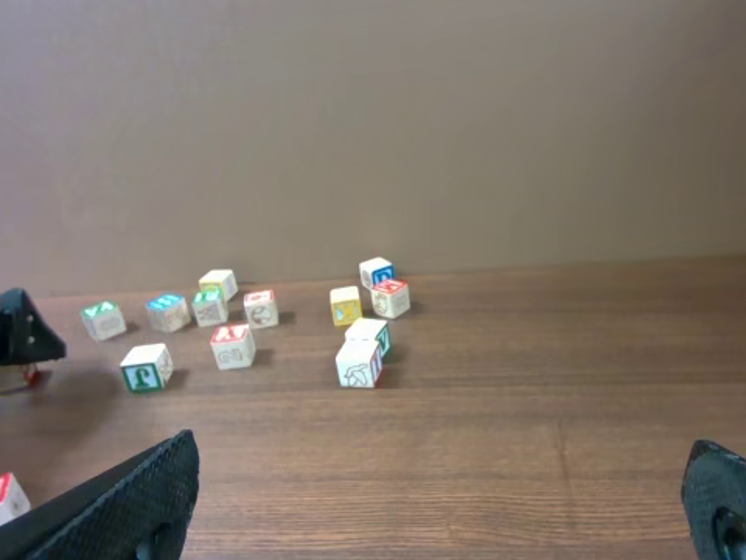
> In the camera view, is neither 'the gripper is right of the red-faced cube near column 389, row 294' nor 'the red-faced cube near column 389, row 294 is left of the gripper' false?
Yes.
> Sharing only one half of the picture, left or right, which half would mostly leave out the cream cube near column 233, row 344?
Right.
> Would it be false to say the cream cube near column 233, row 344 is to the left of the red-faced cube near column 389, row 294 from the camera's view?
No.
